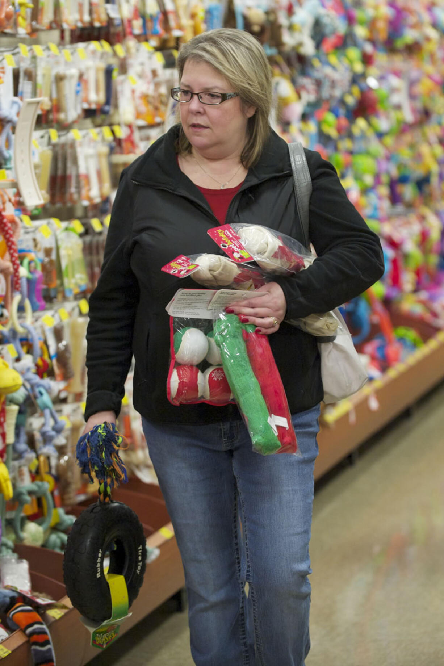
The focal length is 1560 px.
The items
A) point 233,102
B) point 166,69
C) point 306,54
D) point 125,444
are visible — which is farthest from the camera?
point 306,54

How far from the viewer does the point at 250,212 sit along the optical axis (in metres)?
3.08

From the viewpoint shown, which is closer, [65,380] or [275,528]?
[275,528]

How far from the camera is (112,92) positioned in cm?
506

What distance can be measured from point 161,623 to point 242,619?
1600 mm

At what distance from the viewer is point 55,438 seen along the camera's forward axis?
4743 mm

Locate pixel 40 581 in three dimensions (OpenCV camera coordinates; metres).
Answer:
(-0.50, 0.69, 4.32)

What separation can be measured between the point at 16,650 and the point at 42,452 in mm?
1061

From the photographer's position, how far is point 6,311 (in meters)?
4.26

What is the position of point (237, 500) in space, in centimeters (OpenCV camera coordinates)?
(3, 36, 339)

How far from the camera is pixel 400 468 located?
7394 millimetres

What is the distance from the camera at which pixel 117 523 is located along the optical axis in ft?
10.9

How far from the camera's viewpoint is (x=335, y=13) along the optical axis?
23.9ft

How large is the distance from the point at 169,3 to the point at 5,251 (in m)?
1.56

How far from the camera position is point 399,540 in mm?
6029

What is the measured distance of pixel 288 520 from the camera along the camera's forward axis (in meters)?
3.10

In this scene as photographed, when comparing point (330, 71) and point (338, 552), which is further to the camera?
point (330, 71)

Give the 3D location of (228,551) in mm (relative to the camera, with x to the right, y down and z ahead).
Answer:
(14, 469, 3358)

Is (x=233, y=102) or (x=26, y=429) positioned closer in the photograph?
(x=233, y=102)

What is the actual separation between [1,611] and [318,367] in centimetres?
116

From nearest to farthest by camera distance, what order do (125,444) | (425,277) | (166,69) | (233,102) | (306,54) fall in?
(233,102), (125,444), (166,69), (306,54), (425,277)

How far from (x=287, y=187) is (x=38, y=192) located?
1.34 meters

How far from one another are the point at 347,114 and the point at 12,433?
4332 millimetres
